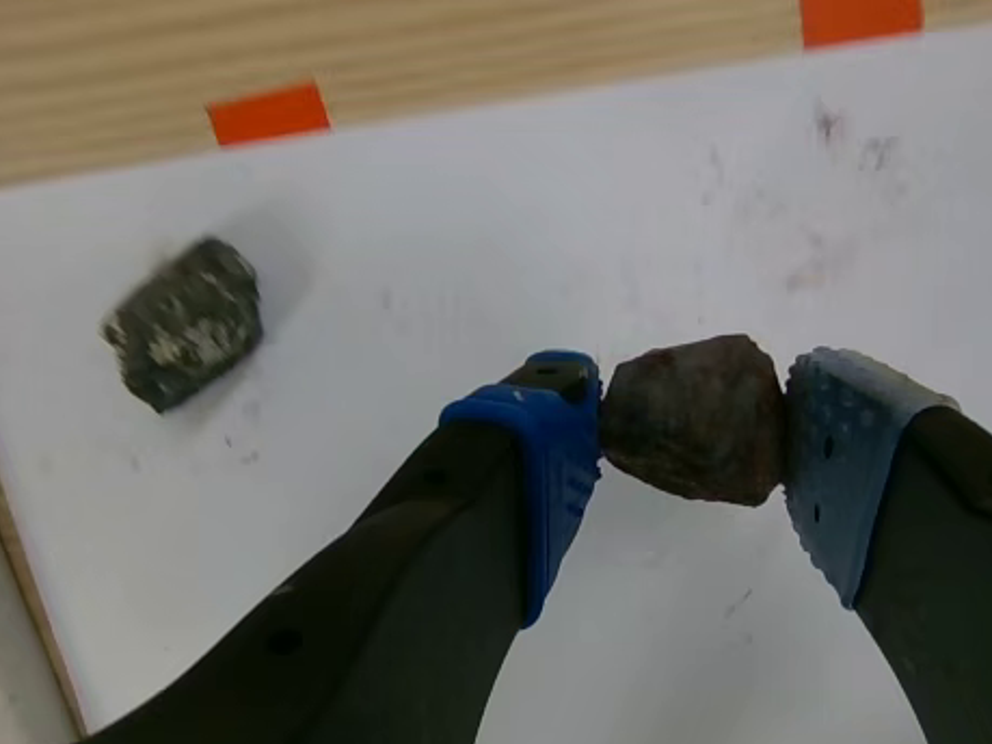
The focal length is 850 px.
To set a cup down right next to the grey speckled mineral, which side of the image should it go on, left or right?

Left

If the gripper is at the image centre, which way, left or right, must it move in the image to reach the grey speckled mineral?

Left

